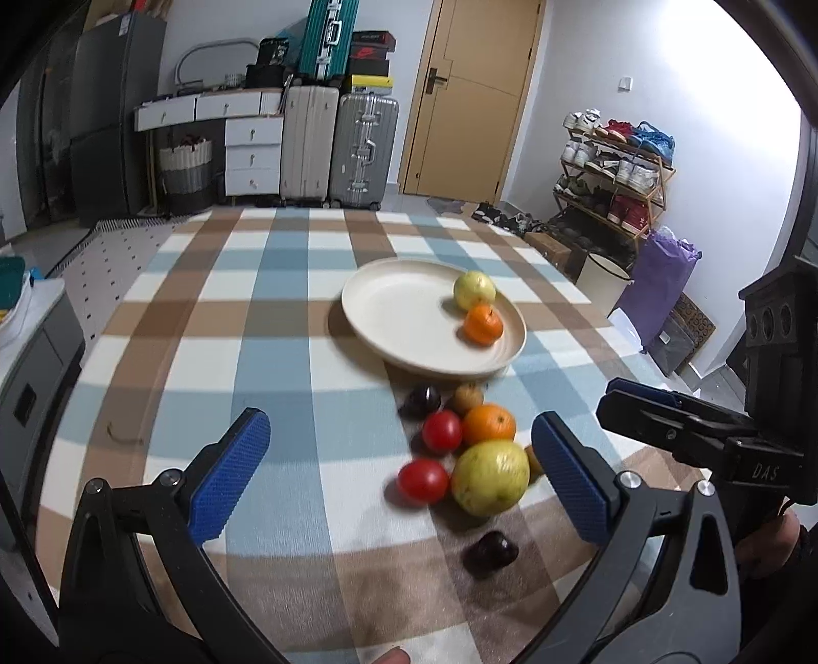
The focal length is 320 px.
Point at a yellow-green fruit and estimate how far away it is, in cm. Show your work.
Pixel: (473, 290)
Endpoints: (453, 297), (493, 282)
Apparent span = √((493 − 453)² + (297 − 282)²) = 43 px
True span ≈ 6.1 cm
Distance from the camera = focal length × true span ÷ apparent span = 320 × 6.1 ÷ 43 = 45.4 cm
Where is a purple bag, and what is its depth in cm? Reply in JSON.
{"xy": [660, 285], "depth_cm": 129.9}
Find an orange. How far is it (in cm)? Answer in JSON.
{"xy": [483, 325], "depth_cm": 38.7}
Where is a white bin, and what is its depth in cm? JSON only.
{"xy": [603, 275], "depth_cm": 144.1}
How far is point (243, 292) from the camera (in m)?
0.41
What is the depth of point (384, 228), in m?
0.68
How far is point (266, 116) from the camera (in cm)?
161.1
